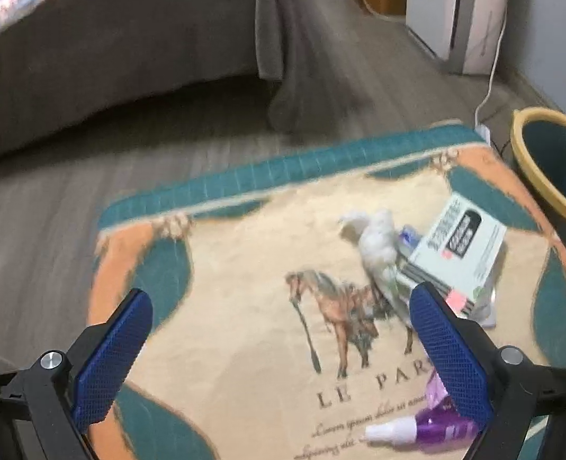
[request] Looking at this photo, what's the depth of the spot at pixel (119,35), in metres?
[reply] 0.610m
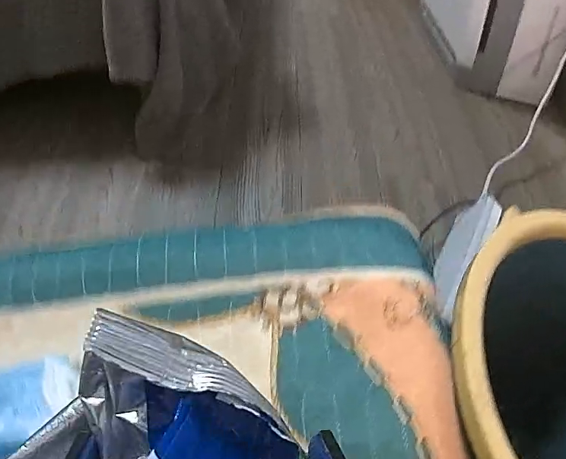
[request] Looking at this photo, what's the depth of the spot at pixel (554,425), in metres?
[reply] 0.411m
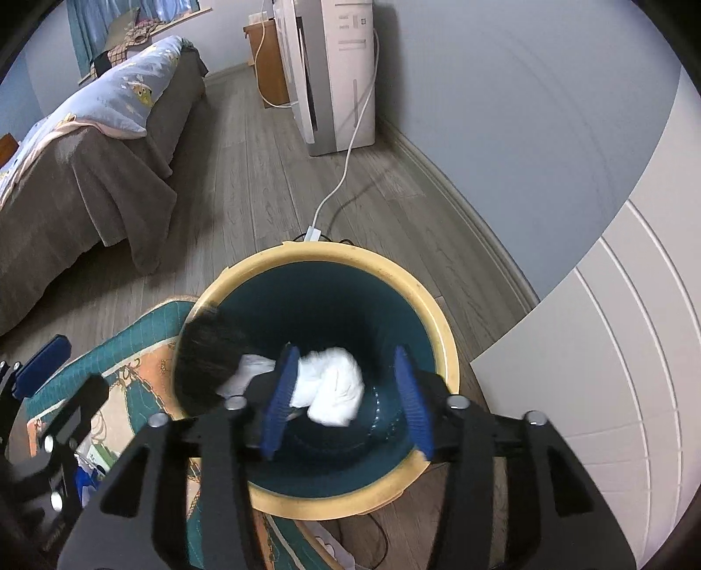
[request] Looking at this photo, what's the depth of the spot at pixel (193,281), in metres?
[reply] 0.592m
